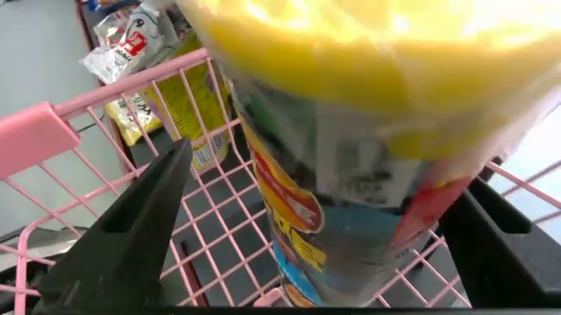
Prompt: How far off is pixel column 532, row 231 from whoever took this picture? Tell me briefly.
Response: Close to 74 mm.

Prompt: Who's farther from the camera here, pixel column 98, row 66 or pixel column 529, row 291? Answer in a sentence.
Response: That would be pixel column 98, row 66.

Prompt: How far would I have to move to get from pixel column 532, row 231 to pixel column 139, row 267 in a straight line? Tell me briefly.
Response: ~104 mm

